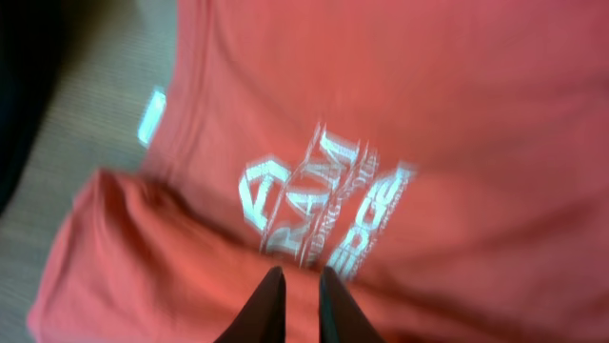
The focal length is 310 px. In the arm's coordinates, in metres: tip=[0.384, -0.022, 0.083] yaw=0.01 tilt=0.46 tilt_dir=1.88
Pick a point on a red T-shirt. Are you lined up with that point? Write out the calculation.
Red T-shirt: at (379, 147)
Spot straight below the gripper: (325, 225)
Gap right in the picture ≈ 0.031 m
Gap up in the picture ≈ 0.047 m
Picture right, in the arm's axes = (cos(yaw), sin(yaw)) = (cos(0.01), sin(0.01)) = (1.000, 0.010)
Picture up, in the arm's axes = (-sin(yaw), cos(yaw)) = (-0.010, 1.000)
Move = gap right * picture right + gap up * picture up = 0.031 * (1.000, 0.010) + 0.047 * (-0.010, 1.000) = (0.031, 0.047) m
Goal = tip + move = (0.384, -0.022) + (0.031, 0.047) = (0.415, 0.025) m
Length of the move = sqrt(0.031^2 + 0.047^2) = 0.056 m
Lined up (within 0.02 m)? 0.056 >= 0.02, so no
